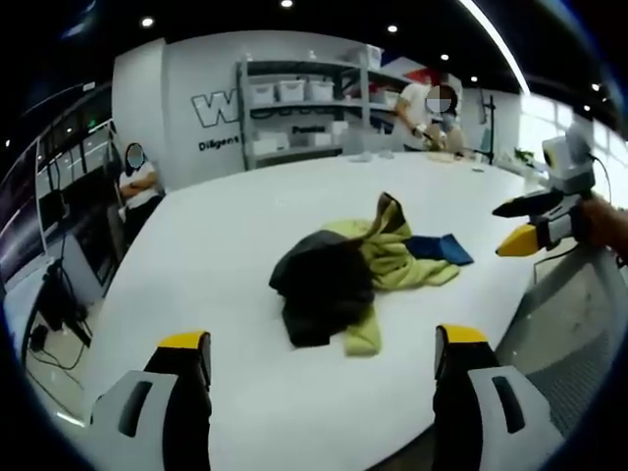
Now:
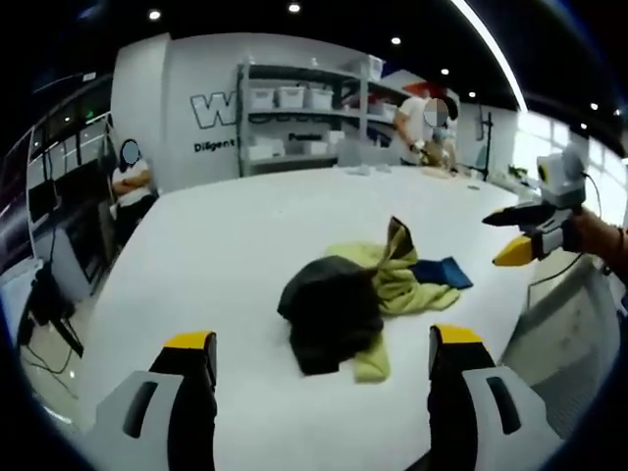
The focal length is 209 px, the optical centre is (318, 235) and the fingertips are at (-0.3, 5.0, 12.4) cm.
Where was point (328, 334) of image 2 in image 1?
[318, 306]
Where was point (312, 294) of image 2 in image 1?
[301, 266]
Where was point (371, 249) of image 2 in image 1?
[361, 224]
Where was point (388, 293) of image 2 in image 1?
[381, 268]
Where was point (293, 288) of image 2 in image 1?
[284, 262]
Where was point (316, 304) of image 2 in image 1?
[305, 276]
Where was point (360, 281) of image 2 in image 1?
[347, 251]
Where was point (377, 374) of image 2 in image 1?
[368, 347]
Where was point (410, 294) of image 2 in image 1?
[405, 269]
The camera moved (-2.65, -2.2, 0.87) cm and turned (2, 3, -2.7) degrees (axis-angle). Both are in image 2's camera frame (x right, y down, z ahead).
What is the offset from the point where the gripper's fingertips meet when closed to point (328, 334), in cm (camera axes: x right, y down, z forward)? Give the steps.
In image 1: (318, 306)
Lens distortion: small
With the camera's turn undone = (318, 306) rotated by (-2, -3, 2.7) degrees = (303, 314)
Shift in x = 303 - 328 = -25 px
Pixels from centre = 303 - 318 = -15 px
Depth = (focal length * move right - pixels from centre * move ahead) / shift = (209 * (-2.65) - (-15) * 0.87) / (-25) = (-553.85 - (-13.05)) / (-25) = -540.8 / (-25) = 21.6 cm
Right of the camera: about 1.1 cm
Down from the camera: about 11.1 cm
From the fingertips = (right, down, depth) - fingertips = (1.1, 11.1, 21.6) - (-0.3, 5.0, 12.4) = (1.4, 6.1, 9.2) cm
Would the fingertips close on that exact spot? no
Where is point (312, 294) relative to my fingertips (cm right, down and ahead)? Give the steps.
In image 1: (301, 266)
Lens distortion: small
With the camera's turn undone = (301, 266) rotated by (-2, -3, 2.7) degrees = (288, 273)
Shift in x = 288 - 312 = -24 px
Pixels from centre = 288 - 318 = -30 px
Depth = (focal length * move right - pixels from centre * move ahead) / shift = (209 * (-2.65) - (-30) * 0.87) / (-24) = (-553.85 - (-26.1)) / (-24) = -527.75 / (-24) = 22.0 cm
Right of the camera: about -0.6 cm
Down from the camera: about 6.5 cm
From the fingertips = (right, down, depth) - fingertips = (-0.6, 6.5, 22.0) - (-0.3, 5.0, 12.4) = (-0.3, 1.5, 9.6) cm
Would the fingertips close on that exact spot? no
